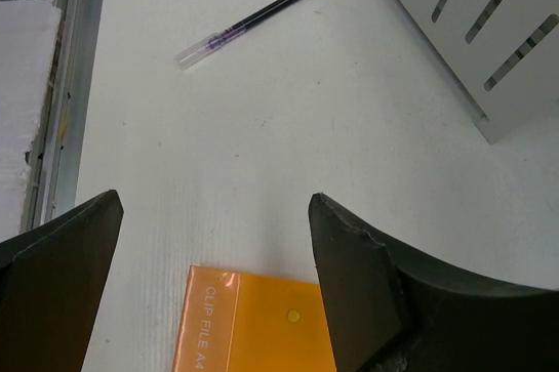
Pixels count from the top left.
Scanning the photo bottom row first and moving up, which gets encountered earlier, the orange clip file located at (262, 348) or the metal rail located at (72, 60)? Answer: the orange clip file
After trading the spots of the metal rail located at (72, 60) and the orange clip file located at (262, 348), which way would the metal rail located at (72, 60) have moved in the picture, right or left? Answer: right
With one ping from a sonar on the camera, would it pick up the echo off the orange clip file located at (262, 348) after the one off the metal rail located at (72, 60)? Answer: no
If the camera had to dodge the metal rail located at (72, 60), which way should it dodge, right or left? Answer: right
